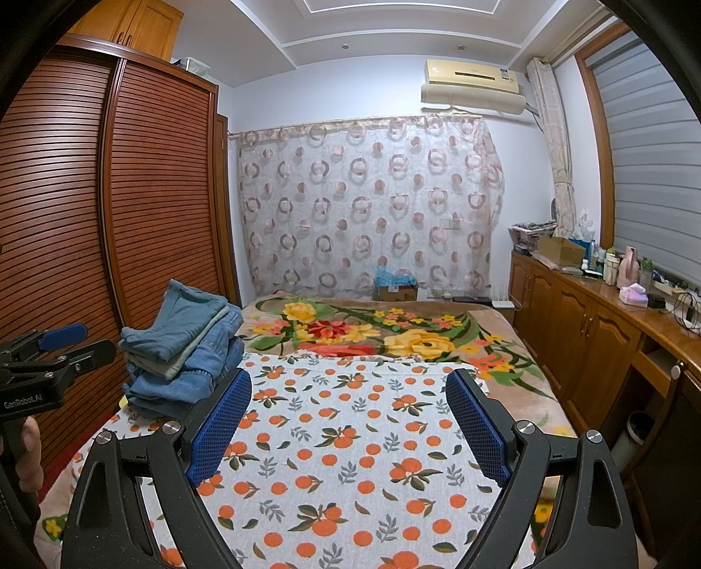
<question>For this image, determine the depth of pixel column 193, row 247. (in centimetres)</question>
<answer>About 122.0 centimetres</answer>
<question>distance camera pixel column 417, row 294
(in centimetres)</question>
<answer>About 219.9 centimetres</answer>
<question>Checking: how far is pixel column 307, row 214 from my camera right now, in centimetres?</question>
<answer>About 222.9 centimetres</answer>
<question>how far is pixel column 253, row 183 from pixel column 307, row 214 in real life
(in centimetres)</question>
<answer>About 58.5 centimetres</answer>
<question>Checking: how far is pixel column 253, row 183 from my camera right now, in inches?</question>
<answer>About 87.2 inches</answer>
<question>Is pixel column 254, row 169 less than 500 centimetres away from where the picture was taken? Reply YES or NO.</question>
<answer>YES</answer>
